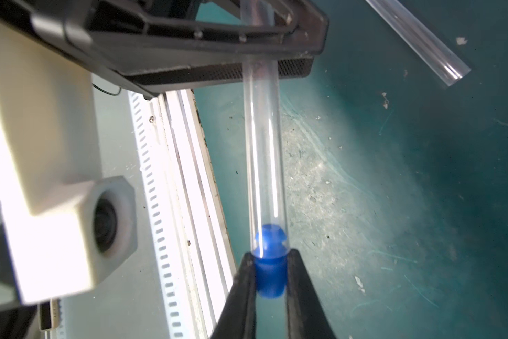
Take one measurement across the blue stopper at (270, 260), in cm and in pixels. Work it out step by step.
True span ≈ 1.2 cm
Endpoints: (254, 260), (286, 261)
Span in the image = √((286 - 254)² + (261 - 260)²) = 32 px
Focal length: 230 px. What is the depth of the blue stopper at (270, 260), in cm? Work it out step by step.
Distance from the camera = focal length · true span / span in the image = 230 · 1.2 / 32 = 8.6 cm
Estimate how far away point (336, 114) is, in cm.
20.7
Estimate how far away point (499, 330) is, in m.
0.145
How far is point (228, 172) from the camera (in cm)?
27.0
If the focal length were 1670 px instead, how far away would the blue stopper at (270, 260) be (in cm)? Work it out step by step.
Distance from the camera = focal length · true span / span in the image = 1670 · 1.2 / 32 = 62.6 cm
